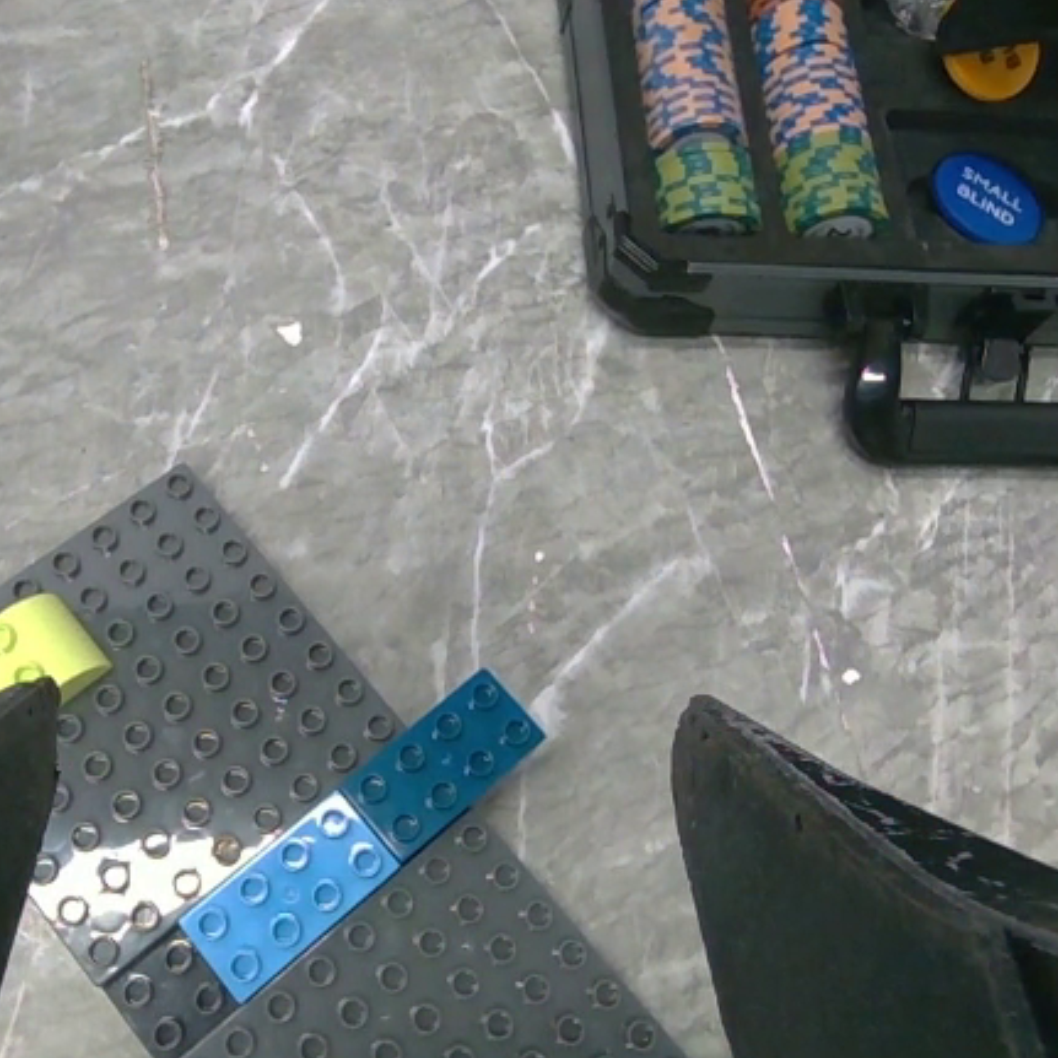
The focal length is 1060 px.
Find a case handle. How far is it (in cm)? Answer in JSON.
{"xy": [968, 430], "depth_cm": 42.3}
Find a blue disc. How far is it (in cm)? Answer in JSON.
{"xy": [990, 204], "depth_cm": 44.1}
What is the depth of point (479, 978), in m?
0.334
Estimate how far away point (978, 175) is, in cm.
44.7
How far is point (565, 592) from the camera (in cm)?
40.6
